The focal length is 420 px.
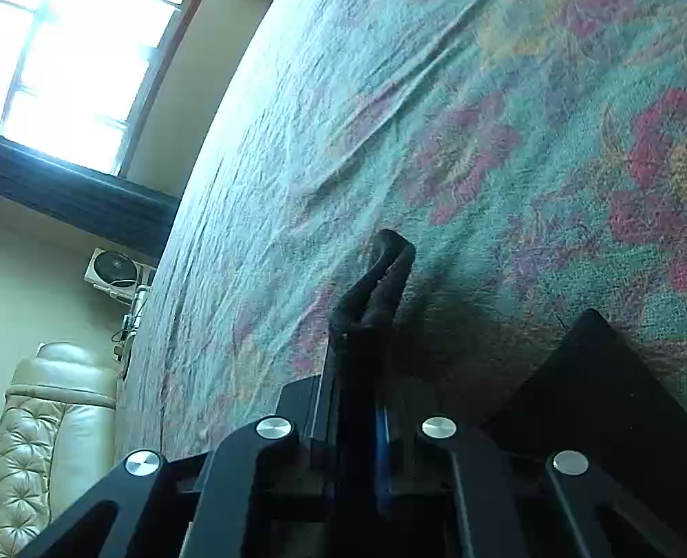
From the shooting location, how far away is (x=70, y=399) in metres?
1.584

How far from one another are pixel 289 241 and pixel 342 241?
0.364ft

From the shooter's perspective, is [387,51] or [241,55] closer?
[387,51]

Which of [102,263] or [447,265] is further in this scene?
[102,263]

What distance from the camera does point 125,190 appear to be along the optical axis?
105.90 inches

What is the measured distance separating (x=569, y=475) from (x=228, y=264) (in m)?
0.581

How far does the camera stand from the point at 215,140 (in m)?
1.218

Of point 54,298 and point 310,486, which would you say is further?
point 54,298

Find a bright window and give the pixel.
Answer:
[76,29]

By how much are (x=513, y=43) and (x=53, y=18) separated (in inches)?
133.58

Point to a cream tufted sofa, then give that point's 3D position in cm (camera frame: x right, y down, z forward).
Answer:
(35, 448), at (-129.6, 74.9, 133.4)

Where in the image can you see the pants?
(379, 283)

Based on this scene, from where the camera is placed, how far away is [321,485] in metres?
0.077

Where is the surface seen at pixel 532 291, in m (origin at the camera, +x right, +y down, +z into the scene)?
(0.083, 0.007, 0.174)

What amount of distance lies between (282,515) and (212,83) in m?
3.111

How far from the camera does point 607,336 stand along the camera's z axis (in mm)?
128

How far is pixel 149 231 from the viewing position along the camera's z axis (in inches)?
113.30

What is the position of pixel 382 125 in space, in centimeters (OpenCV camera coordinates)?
(3.1, -12.3, 32.5)

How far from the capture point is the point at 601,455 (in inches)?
4.57

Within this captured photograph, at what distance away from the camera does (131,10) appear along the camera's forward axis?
228.4cm
